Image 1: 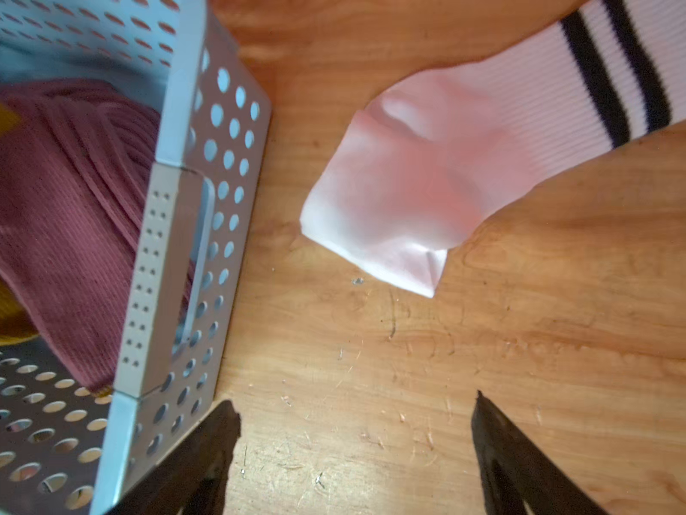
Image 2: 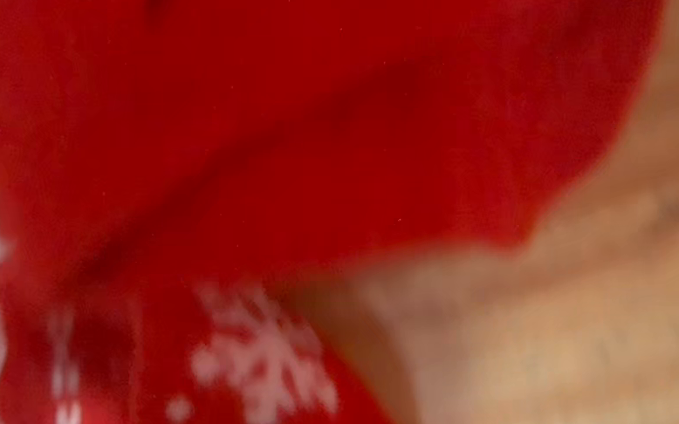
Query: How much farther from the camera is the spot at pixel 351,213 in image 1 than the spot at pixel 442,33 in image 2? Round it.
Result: 4 centimetres.
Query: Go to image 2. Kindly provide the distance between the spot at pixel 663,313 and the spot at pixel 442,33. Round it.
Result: 6 centimetres.
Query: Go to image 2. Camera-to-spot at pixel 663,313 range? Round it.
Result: 12 centimetres.
